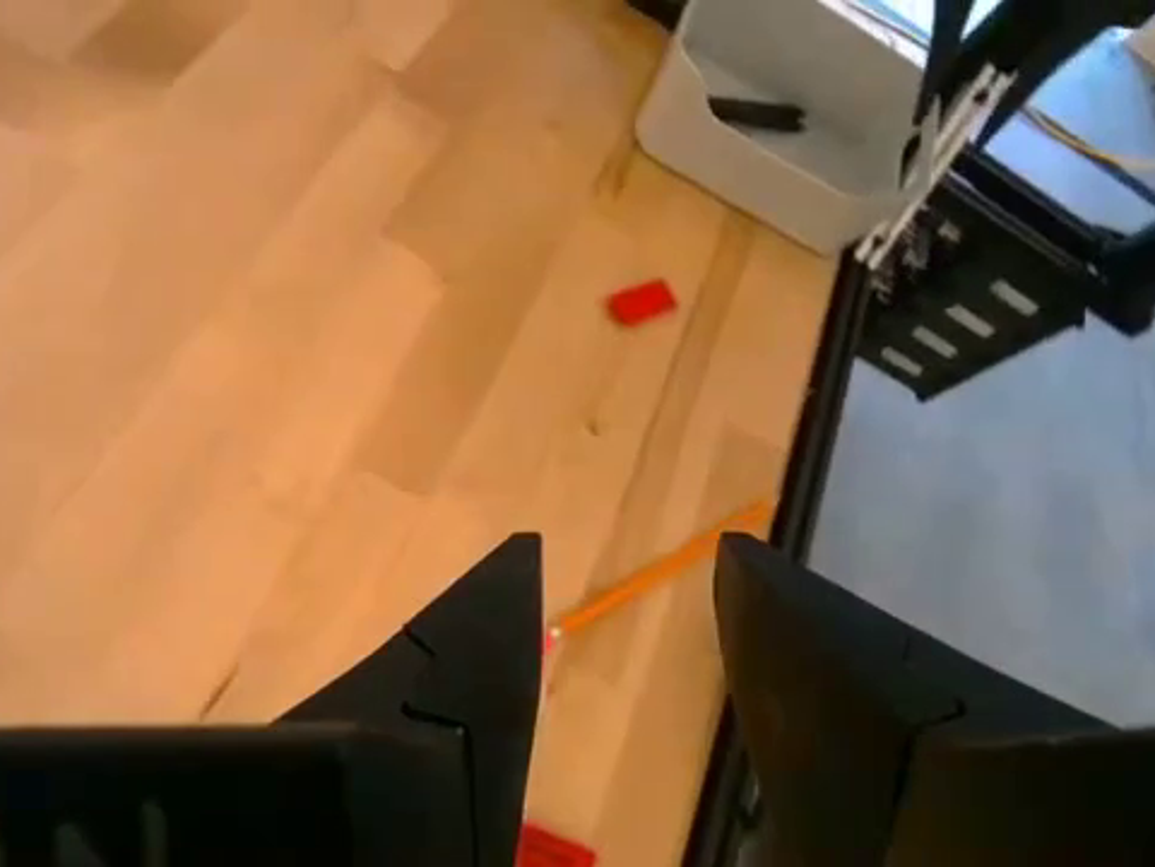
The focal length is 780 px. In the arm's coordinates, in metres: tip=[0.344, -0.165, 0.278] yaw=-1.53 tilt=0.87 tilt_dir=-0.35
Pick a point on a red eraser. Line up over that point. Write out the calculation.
Red eraser: at (638, 302)
Where the gripper would land: (319, 730)
Offset right in the picture ≈ 0.163 m
Offset up in the picture ≈ 0.259 m
Picture right, in the arm's axes = (cos(yaw), sin(yaw)) = (cos(-1.53), sin(-1.53)) = (0.041, -0.999)
Picture up, in the arm's axes = (-sin(yaw), cos(yaw)) = (0.999, 0.041)
Move = offset right × picture right + offset up × picture up = 0.163 × (0.041, -0.999) + 0.259 × (0.999, 0.041) = (0.265, -0.152) m
Goal = tip + move = (0.344, -0.165) + (0.265, -0.152) = (0.609, -0.317) m
Distance to move = √(0.265² + (-0.152)²) = 0.305 m
Already lined up (within 0.02 m)? 0.305 ≥ 0.02, so no
